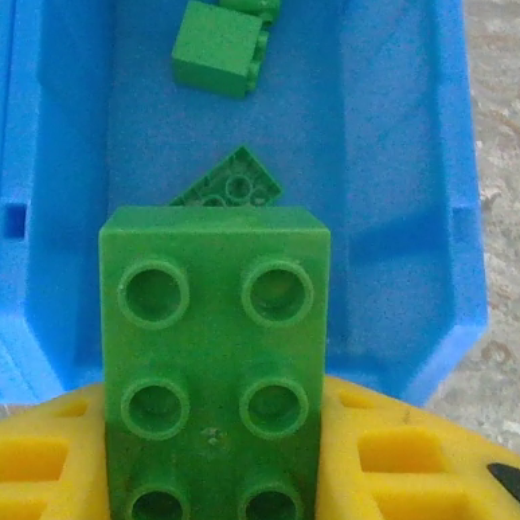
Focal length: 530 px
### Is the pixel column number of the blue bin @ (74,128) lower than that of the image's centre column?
yes

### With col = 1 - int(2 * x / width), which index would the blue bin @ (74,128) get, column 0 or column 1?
column 1

